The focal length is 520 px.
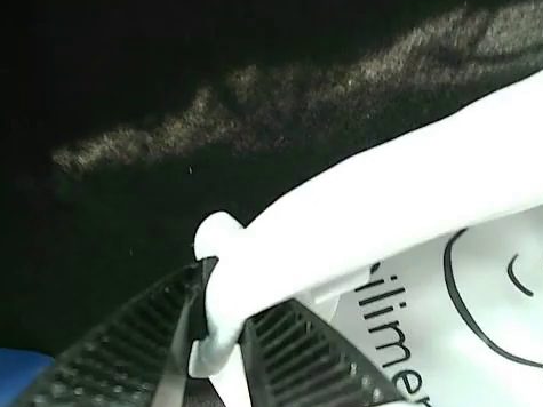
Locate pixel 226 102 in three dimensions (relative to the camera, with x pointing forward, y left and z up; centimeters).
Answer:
(18.8, 1.6, 3.7)

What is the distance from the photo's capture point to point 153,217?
0.654 ft

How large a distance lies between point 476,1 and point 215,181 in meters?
0.108

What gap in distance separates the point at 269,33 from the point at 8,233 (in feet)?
0.421

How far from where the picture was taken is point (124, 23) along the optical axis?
0.608ft

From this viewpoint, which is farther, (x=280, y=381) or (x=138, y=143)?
(x=138, y=143)

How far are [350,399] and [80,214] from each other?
0.482 ft

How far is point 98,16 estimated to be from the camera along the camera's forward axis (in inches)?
7.31

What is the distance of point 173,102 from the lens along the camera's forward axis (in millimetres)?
189

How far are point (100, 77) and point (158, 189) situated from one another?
4.6 cm

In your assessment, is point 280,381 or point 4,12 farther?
point 4,12

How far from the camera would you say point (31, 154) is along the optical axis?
0.198 metres

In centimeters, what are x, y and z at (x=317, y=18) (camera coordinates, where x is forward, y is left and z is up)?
(17.9, -1.6, 6.4)

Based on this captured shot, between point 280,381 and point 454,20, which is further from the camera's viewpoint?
point 454,20

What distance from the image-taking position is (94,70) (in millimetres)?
190

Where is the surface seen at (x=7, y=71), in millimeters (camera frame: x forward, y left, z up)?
(193, 99, 49)

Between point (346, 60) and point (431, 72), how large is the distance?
2.9 cm

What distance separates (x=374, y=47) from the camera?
179mm

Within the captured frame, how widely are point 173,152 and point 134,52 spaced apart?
0.127ft

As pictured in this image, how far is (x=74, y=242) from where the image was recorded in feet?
0.670

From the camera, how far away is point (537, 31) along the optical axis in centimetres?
17.3
